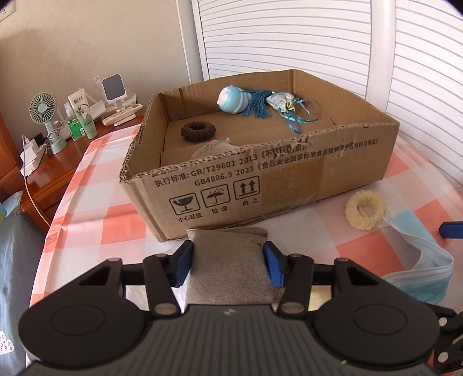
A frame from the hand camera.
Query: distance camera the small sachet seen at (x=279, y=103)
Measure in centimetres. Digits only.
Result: 30.1
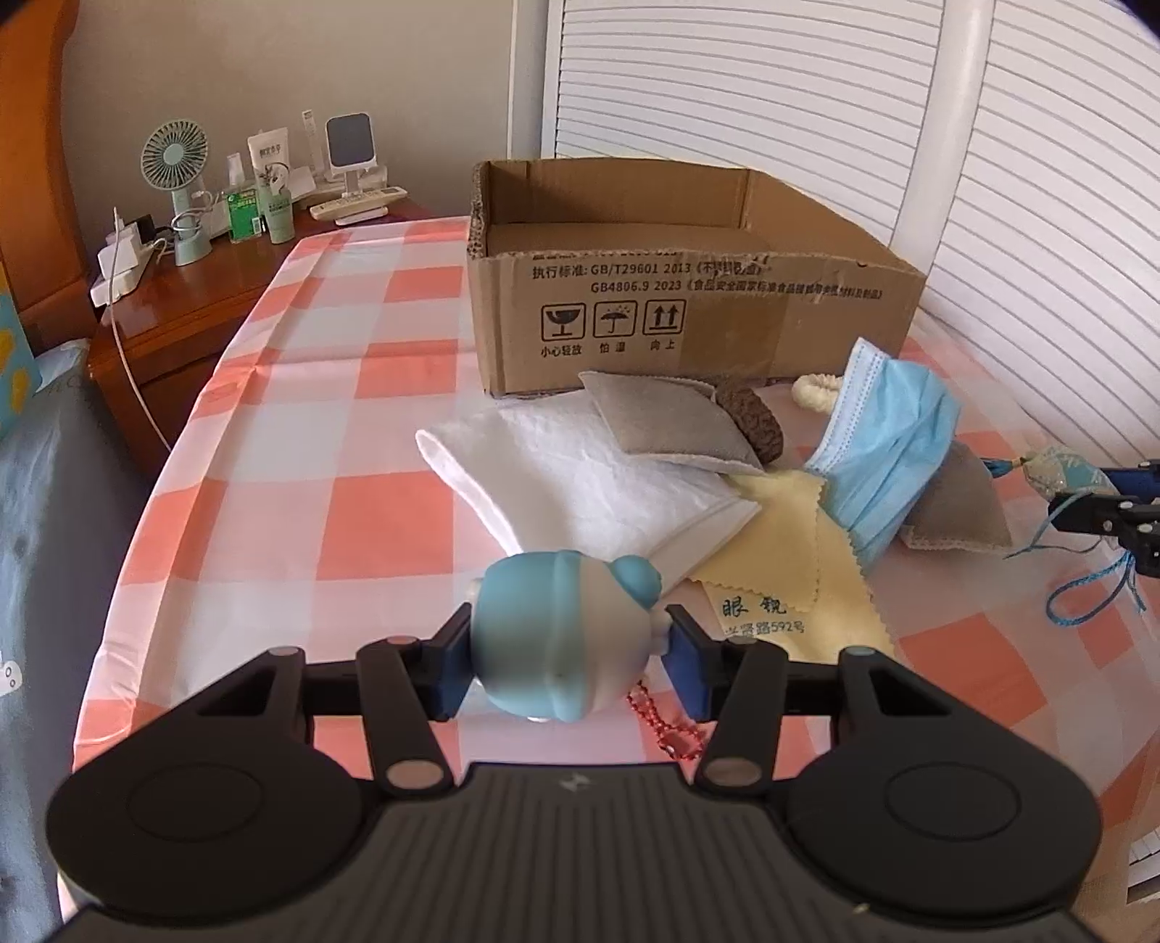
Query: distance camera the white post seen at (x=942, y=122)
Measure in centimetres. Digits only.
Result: 32.3
